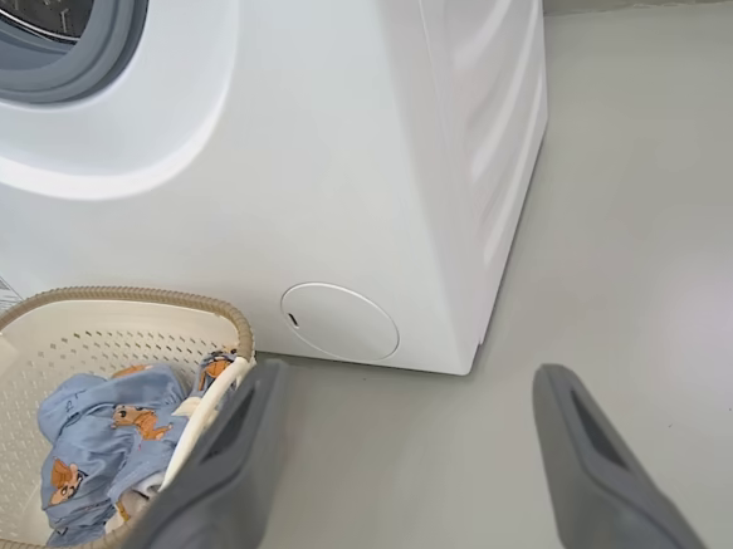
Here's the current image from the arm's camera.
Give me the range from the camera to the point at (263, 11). about 13.4 in
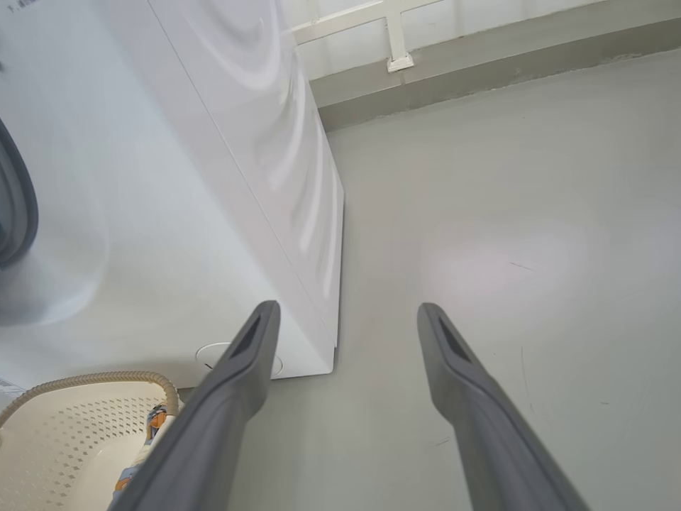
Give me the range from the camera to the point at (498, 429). about 2.7 in
